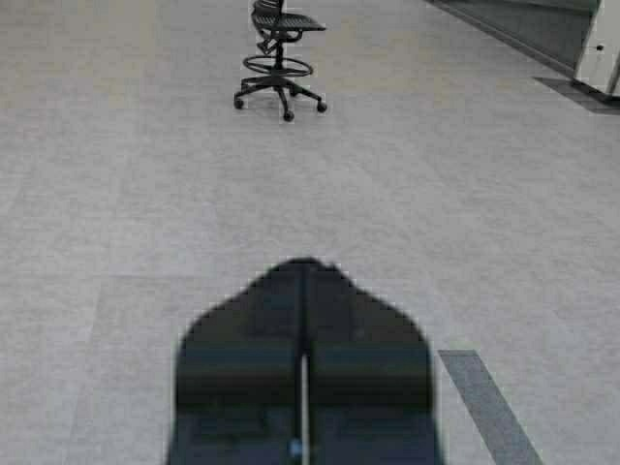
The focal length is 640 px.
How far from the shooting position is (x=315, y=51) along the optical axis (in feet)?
17.98

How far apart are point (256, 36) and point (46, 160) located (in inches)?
125.07

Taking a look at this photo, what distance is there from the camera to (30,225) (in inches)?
93.56

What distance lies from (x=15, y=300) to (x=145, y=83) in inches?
95.00

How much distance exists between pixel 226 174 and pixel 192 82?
1451mm

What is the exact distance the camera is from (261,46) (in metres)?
3.86

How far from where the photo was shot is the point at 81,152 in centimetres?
301.0

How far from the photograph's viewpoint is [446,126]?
4.12 metres

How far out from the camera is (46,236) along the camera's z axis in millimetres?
2322

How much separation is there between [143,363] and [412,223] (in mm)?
1419

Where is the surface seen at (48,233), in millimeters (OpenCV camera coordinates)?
(-948, -55, 2337)

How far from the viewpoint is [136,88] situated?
12.915 ft

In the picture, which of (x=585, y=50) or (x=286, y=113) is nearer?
(x=286, y=113)

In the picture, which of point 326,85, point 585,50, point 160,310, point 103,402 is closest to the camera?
point 103,402

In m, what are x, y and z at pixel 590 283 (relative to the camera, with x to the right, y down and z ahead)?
(1.108, 0.135, 2.543)

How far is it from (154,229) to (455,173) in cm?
167.6

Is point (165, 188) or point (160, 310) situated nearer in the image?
point (160, 310)

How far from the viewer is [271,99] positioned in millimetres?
4126

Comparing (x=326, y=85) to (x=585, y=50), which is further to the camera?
(x=585, y=50)

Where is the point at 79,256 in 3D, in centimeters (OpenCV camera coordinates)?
(-79.9, 2.4, 223.5)

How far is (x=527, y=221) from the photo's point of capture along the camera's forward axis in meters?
2.99

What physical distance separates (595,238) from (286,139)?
5.389ft

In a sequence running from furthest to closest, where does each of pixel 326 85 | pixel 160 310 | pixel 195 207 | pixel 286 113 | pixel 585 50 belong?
pixel 585 50 > pixel 326 85 > pixel 286 113 > pixel 195 207 > pixel 160 310
